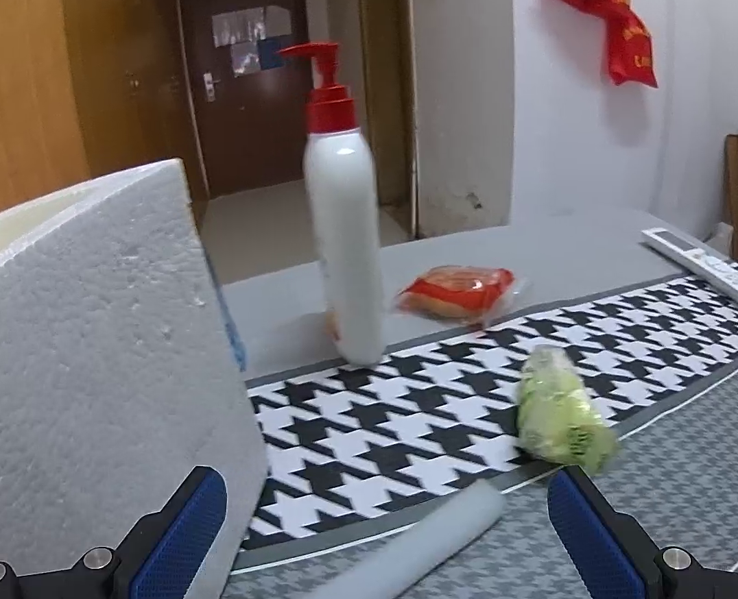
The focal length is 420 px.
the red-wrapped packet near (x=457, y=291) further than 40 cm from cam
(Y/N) N.
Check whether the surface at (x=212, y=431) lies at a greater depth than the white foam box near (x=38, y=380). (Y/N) Y.
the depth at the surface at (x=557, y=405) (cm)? 18 cm.
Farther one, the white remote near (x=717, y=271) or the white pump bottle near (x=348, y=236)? The white remote.
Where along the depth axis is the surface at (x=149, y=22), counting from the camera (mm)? 1757 mm.
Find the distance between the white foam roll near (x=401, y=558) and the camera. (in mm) 150 mm.
